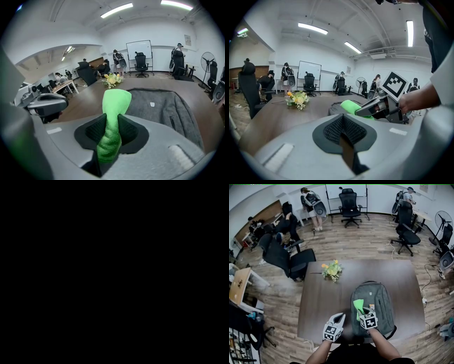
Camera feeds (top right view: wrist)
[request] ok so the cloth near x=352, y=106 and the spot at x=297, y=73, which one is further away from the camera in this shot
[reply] The spot at x=297, y=73.
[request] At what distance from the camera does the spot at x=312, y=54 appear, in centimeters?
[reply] 250.1 cm.
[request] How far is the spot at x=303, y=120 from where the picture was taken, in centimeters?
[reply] 21.9 cm.
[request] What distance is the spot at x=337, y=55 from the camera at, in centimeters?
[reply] 336.6 cm.
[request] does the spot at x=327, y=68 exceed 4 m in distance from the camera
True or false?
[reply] False.
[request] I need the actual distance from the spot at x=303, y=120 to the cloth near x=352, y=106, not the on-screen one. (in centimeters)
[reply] 26.6 cm.
